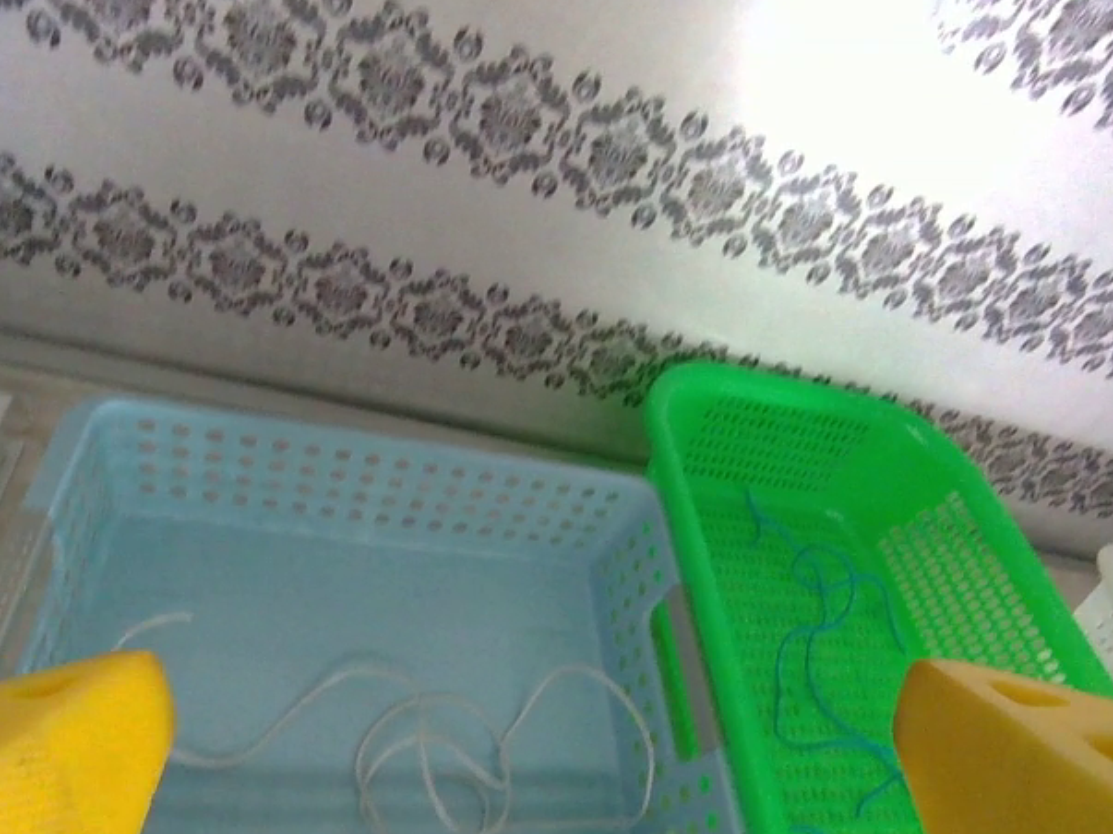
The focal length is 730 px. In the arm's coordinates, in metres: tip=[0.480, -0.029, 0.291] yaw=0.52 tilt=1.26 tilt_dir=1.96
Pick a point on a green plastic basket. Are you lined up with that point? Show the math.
Green plastic basket: pixel (761, 395)
Where the gripper would land if it went straight down: below the picture
Offset right in the picture: about 0.229 m
Offset up in the picture: about 0.314 m
Picture right, in the arm's axes = (cos(yaw), sin(yaw)) = (cos(0.52), sin(0.52)) = (0.868, 0.497)
Picture up, in the arm's axes = (-sin(yaw), cos(yaw)) = (-0.497, 0.868)
Move = offset right * picture right + offset up * picture up = 0.229 * (0.868, 0.497) + 0.314 * (-0.497, 0.868) = (0.043, 0.386) m
Goal = tip + move = (0.480, -0.029) + (0.043, 0.386) = (0.523, 0.357) m
Distance to move = sqrt(0.043^2 + 0.386^2) = 0.388 m
Lined up (within 0.02 m)? 0.388 >= 0.02, so no
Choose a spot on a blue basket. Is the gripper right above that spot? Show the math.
Blue basket: pixel (355, 488)
Where the gripper would land if it went straight down: below the picture
Offset right in the picture: about -0.011 m
Offset up in the picture: about 0.202 m
Picture right, in the arm's axes = (cos(yaw), sin(yaw)) = (cos(0.52), sin(0.52)) = (0.868, 0.497)
Picture up, in the arm's axes = (-sin(yaw), cos(yaw)) = (-0.497, 0.868)
Move = offset right * picture right + offset up * picture up = -0.011 * (0.868, 0.497) + 0.202 * (-0.497, 0.868) = (-0.110, 0.170) m
Goal = tip + move = (0.480, -0.029) + (-0.110, 0.170) = (0.370, 0.141) m
Distance to move = sqrt((-0.110)^2 + 0.170^2) = 0.202 m
Lined up (within 0.02 m)? 0.202 >= 0.02, so no
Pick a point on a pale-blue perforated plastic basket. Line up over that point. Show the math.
Pale-blue perforated plastic basket: pixel (318, 480)
Where the gripper would land if it went straight down: below the picture
Offset right in the picture: about -0.029 m
Offset up in the picture: about 0.200 m
Picture right, in the arm's axes = (cos(yaw), sin(yaw)) = (cos(0.52), sin(0.52)) = (0.868, 0.497)
Picture up, in the arm's axes = (-sin(yaw), cos(yaw)) = (-0.497, 0.868)
Move = offset right * picture right + offset up * picture up = -0.029 * (0.868, 0.497) + 0.200 * (-0.497, 0.868) = (-0.125, 0.159) m
Goal = tip + move = (0.480, -0.029) + (-0.125, 0.159) = (0.355, 0.130) m
Distance to move = sqrt((-0.125)^2 + 0.159^2) = 0.202 m
Already lined up (within 0.02 m)? 0.202 >= 0.02, so no
